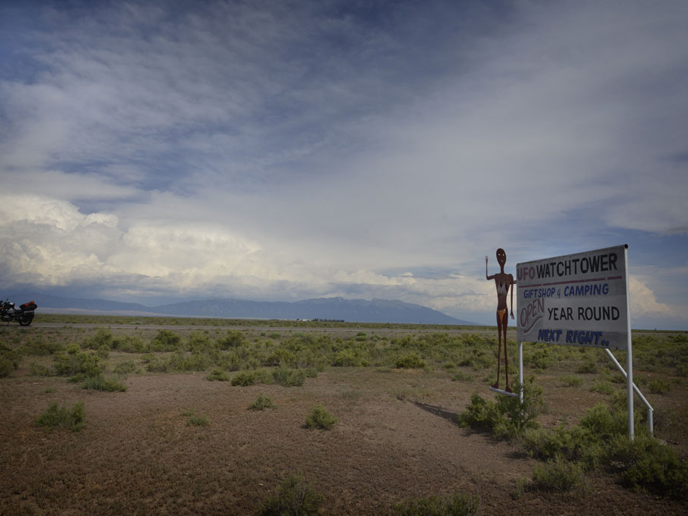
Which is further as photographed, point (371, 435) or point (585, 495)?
point (371, 435)

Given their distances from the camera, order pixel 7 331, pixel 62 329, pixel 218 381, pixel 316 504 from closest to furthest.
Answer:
pixel 316 504
pixel 218 381
pixel 7 331
pixel 62 329

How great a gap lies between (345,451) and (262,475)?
2138mm

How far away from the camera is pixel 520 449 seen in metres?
8.93

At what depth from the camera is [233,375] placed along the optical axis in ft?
63.2

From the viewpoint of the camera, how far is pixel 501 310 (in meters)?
11.3

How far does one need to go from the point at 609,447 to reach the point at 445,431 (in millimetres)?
3976

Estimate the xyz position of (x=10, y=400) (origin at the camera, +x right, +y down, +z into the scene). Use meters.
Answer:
(-10.85, 4.66, 12.63)

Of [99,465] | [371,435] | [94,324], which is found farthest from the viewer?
[94,324]

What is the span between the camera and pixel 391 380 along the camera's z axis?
1846cm

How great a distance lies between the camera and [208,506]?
21.3ft

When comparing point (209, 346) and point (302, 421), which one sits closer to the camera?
point (302, 421)

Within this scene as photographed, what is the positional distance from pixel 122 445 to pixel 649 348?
128 ft

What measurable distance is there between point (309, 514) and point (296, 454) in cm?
310

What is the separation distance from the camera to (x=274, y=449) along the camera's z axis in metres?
9.00

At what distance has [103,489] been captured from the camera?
6949 millimetres

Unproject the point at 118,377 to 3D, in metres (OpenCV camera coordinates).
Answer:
(-10.09, 5.38, 17.40)

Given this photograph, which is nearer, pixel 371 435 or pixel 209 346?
pixel 371 435

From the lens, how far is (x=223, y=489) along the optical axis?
7102mm

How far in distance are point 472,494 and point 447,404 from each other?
7379mm

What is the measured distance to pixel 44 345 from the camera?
26.9 meters

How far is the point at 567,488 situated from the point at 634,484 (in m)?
1.06

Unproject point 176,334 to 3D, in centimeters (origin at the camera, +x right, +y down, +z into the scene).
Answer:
(-1600, 734, 3701)
